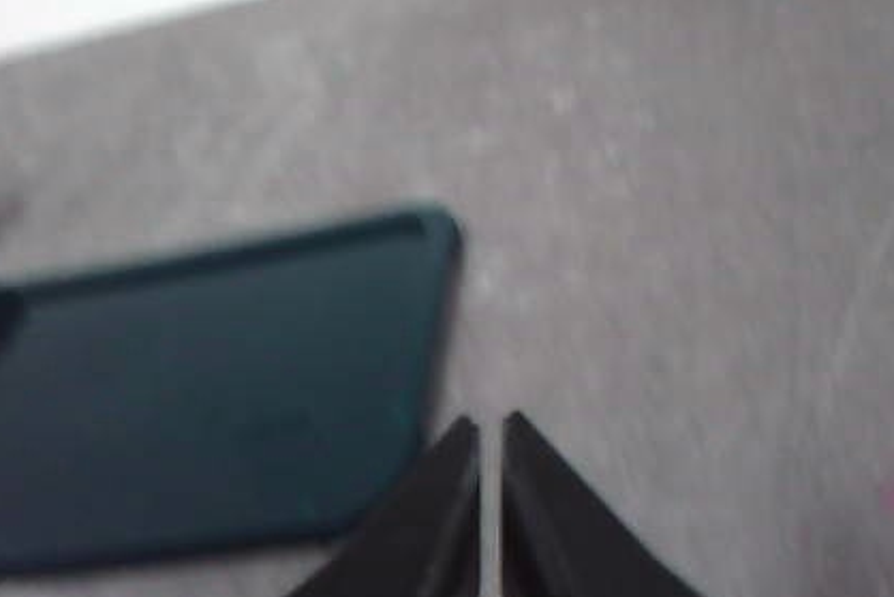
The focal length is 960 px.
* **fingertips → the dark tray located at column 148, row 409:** 10.4 inches.
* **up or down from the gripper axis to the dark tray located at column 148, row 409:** Down.
